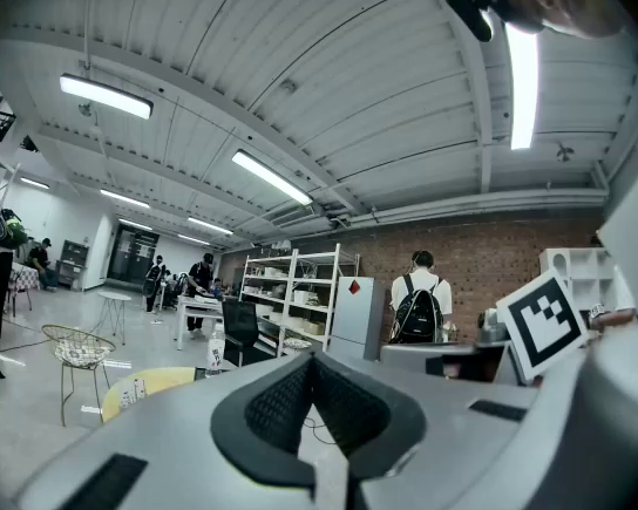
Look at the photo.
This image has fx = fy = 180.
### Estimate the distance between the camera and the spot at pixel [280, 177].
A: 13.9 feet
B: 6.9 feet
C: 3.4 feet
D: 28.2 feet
B

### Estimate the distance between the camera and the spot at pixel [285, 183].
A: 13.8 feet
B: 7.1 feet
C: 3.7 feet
B

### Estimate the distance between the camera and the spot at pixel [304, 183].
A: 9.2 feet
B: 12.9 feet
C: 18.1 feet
A

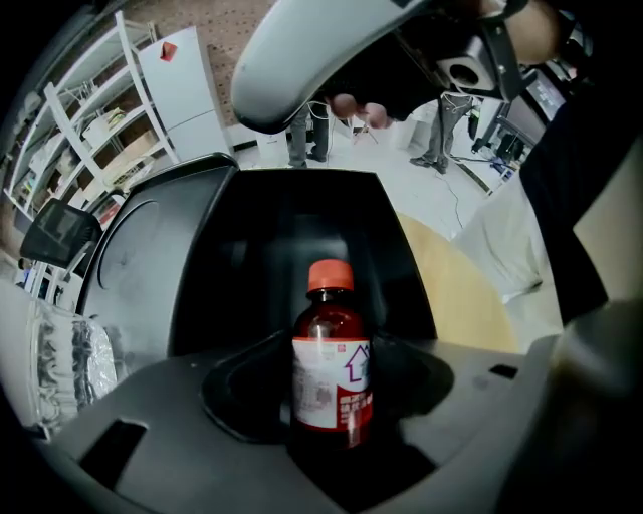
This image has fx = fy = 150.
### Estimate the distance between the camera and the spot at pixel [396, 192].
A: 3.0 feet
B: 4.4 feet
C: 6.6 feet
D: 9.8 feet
B

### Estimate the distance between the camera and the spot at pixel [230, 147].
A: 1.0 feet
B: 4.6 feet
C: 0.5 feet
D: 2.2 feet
B

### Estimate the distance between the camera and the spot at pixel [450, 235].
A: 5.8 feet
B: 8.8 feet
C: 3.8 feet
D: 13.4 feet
C

